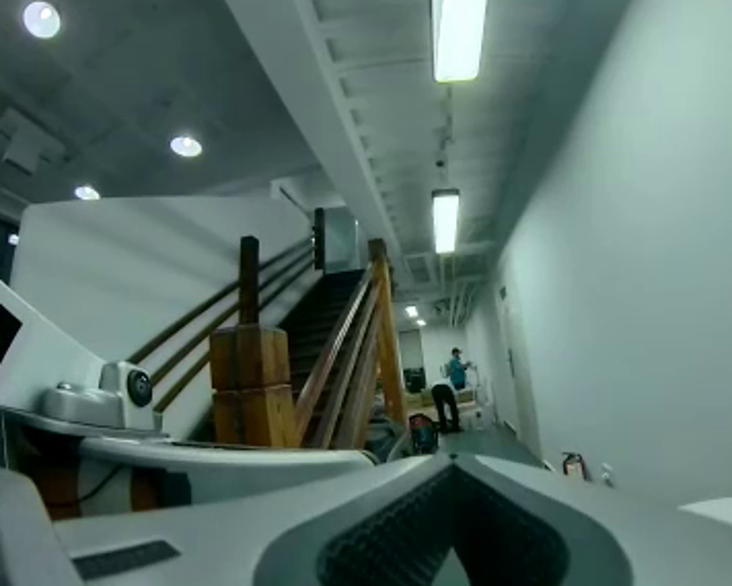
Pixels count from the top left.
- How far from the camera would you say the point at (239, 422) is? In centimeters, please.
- 78.7 cm.
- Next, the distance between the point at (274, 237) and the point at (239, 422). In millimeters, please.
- 3810 mm.
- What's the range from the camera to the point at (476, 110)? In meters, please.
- 1.734 m.
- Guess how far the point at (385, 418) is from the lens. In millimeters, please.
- 2377 mm.
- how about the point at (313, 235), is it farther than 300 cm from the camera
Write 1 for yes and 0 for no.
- 1
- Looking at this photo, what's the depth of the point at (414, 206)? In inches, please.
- 116.1 in.
